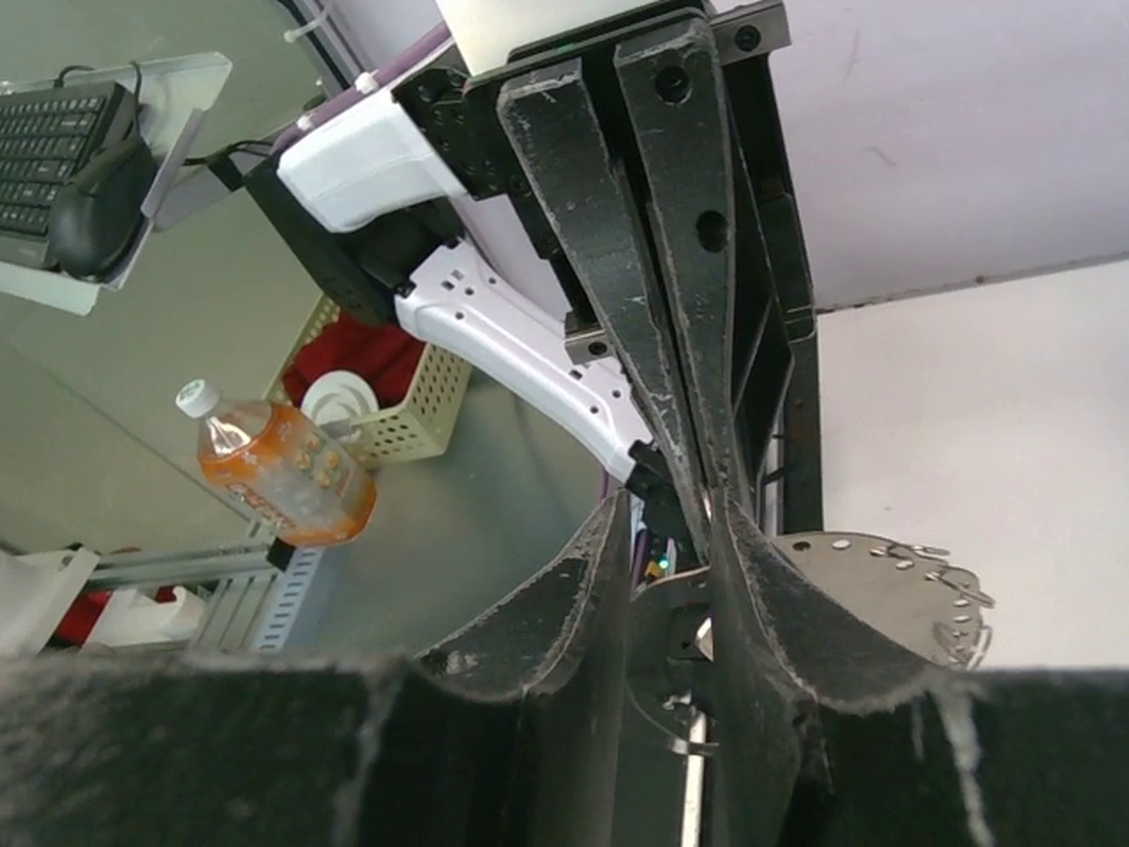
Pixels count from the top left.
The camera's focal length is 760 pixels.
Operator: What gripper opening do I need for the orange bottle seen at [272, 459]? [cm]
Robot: Something like 9.5 cm.
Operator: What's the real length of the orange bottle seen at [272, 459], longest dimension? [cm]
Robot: My estimate is 20.0 cm.
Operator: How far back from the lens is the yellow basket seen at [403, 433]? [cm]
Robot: Maybe 76.1 cm.
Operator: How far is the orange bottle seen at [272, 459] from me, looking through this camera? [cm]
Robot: Roughly 66.3 cm from the viewpoint.
